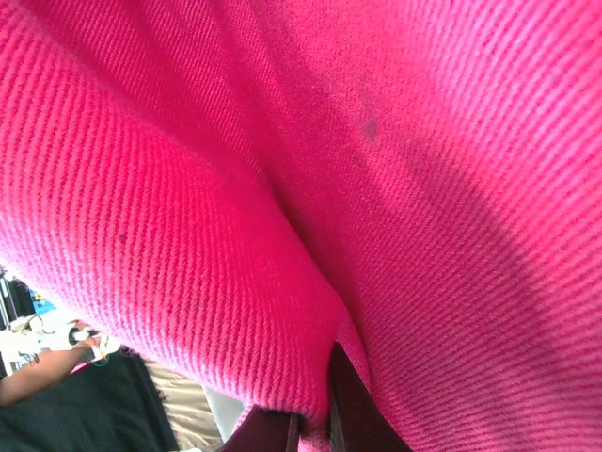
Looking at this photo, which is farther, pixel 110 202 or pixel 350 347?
pixel 350 347

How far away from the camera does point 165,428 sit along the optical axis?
885 millimetres

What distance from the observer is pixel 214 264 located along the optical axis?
0.212 feet

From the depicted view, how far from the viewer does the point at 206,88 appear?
0.112 m

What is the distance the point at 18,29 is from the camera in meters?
0.066

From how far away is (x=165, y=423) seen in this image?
892 mm

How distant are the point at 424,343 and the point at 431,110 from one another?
0.174 feet

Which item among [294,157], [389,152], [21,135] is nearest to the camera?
[21,135]

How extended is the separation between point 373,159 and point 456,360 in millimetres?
50

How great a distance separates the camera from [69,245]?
61 millimetres

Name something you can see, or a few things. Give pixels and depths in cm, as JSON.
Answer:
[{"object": "long pants", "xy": [377, 189], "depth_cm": 9.1}]

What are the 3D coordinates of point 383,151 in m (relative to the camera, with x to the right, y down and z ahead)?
(0.019, -0.018, 0.088)

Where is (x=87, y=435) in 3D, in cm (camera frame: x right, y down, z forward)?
(-49.7, 47.4, 83.2)

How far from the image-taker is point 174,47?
4.11 inches

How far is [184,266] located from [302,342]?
25 mm

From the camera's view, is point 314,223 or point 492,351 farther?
point 314,223

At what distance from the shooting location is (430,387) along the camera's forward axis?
0.090 m

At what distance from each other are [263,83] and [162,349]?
8.0 cm
